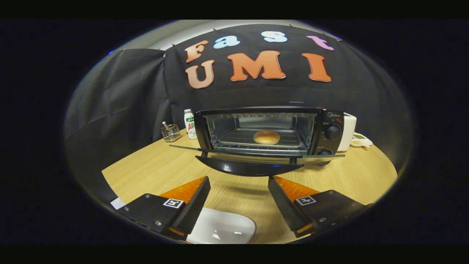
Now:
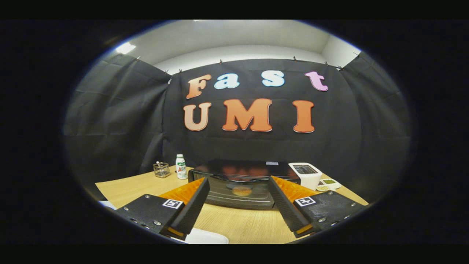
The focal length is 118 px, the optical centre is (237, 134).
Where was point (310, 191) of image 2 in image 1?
on the gripper
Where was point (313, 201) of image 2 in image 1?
on the gripper
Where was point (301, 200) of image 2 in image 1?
on the gripper
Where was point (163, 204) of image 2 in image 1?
on the gripper
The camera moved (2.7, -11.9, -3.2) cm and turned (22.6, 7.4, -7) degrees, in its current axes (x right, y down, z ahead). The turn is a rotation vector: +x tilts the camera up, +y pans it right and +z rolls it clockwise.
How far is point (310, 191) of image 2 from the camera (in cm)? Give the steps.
Match in image 1: it moves with the camera, so can't triangulate
Estimated depth: about 8.6 cm
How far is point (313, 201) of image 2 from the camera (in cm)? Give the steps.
Match in image 1: it moves with the camera, so can't triangulate
Estimated depth: about 6.1 cm
